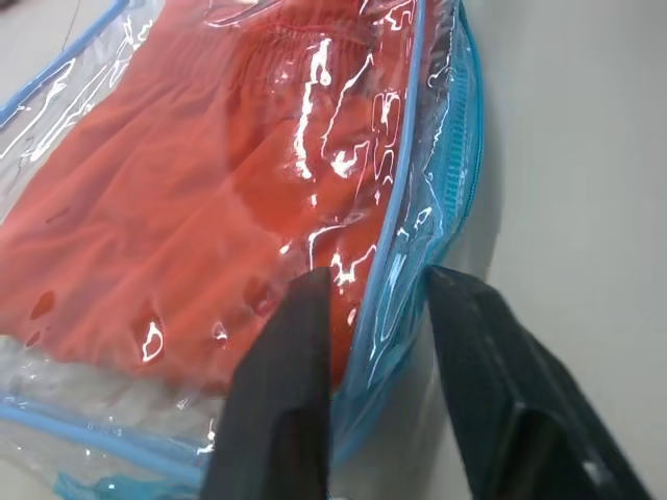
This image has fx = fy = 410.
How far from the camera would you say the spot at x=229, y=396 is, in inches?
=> Estimated at 2.4in.
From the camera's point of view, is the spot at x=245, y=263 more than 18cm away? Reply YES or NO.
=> NO
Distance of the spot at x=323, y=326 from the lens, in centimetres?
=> Roughly 7.1cm.
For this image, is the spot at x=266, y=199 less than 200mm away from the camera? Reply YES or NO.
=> YES
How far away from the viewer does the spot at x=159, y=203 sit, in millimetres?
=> Depth: 137mm.
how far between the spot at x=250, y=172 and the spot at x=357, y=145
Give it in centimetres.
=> I'd say 3.5cm.
